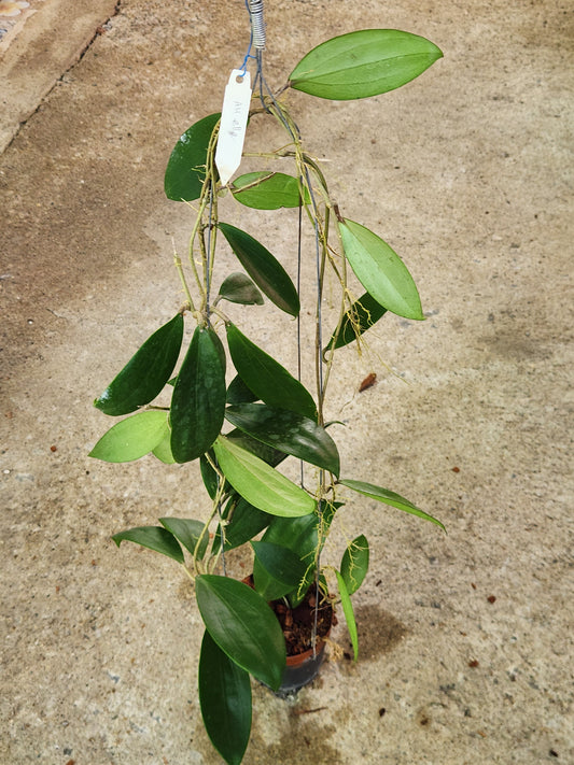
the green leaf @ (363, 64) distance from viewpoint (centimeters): 77
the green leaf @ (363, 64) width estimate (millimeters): 49
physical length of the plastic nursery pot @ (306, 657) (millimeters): 103
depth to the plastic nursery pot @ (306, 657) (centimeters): 117
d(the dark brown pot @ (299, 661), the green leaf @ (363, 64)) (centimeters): 69
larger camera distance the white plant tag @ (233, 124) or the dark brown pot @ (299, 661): dark brown pot
